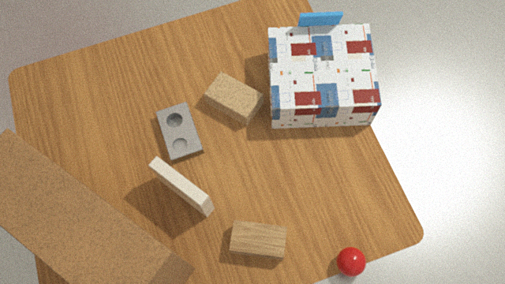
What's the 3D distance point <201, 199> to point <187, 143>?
9 cm
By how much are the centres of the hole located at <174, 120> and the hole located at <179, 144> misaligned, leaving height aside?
3 cm
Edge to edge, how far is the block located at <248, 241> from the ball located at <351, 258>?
5 cm
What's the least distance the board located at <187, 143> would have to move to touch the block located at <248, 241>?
8 cm
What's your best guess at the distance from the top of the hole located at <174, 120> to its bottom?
1 cm
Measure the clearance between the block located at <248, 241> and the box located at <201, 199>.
3 cm
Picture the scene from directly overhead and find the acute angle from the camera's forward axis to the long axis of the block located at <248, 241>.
78 deg
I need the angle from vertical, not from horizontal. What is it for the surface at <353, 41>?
90 deg
